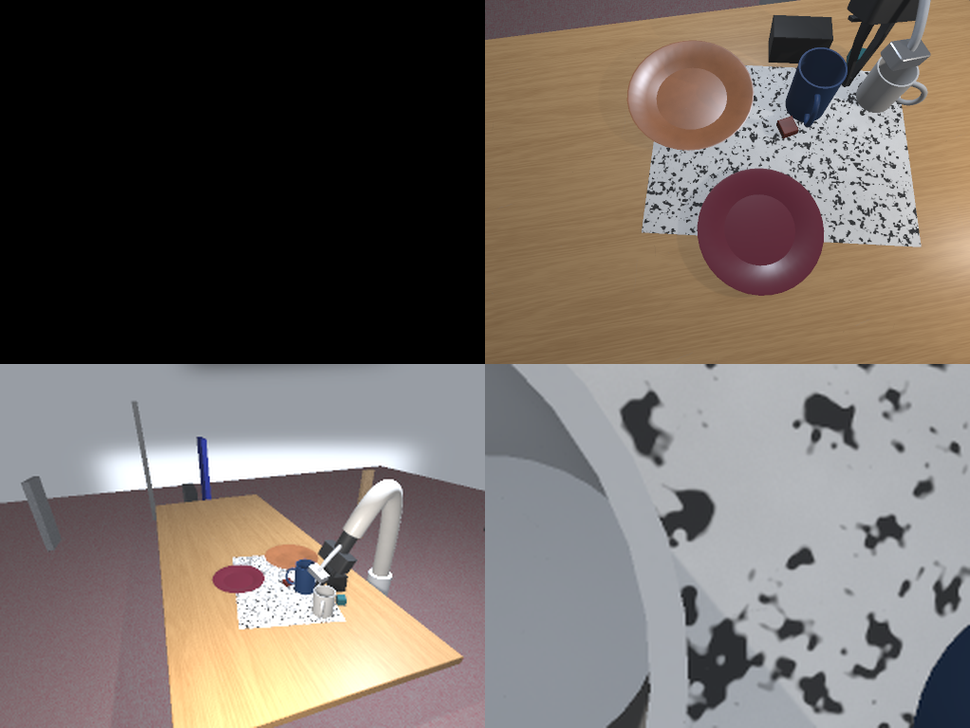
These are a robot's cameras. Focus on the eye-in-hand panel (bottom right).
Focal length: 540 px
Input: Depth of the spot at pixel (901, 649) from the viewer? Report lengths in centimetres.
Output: 13.5 centimetres
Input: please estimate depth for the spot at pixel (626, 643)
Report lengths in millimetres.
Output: 125 millimetres
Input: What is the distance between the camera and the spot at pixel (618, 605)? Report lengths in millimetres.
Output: 125 millimetres
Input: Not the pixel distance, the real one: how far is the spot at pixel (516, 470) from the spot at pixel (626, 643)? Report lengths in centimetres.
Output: 4.3 centimetres
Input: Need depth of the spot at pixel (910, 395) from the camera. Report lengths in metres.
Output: 0.140 metres
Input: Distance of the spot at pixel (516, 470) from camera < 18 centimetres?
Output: yes
